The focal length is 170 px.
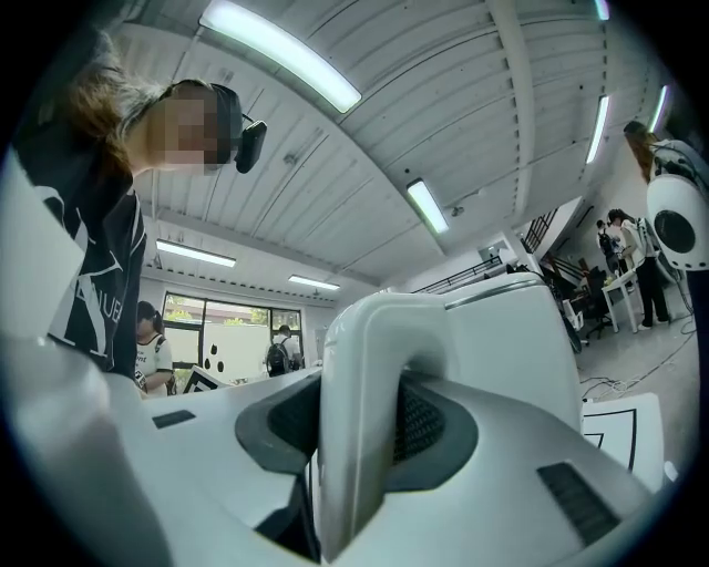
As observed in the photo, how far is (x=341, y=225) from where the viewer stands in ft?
8.149

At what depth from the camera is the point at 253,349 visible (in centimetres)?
369.2

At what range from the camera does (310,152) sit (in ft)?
4.579

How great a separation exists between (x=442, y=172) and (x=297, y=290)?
4.137 meters

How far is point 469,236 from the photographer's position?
3243mm

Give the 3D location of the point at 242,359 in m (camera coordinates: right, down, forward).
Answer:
(-2.797, 1.792, 3.383)

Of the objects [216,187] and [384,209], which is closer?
[216,187]

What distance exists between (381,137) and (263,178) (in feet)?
4.395

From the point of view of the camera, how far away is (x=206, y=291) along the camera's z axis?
3.095 metres

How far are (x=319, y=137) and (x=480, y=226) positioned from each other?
3.413 metres

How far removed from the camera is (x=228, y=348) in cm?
323.6

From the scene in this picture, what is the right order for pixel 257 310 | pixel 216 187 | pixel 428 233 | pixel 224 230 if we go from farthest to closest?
pixel 257 310 → pixel 428 233 → pixel 224 230 → pixel 216 187

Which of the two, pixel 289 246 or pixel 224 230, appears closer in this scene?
pixel 224 230

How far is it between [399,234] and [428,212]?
97.7cm

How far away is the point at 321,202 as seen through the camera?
2.014 meters

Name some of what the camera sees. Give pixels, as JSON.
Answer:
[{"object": "handle", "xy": [358, 410]}]

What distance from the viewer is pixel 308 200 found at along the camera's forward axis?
1957mm

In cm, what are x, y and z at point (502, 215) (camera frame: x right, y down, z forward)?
(298.5, -144.8, 266.8)
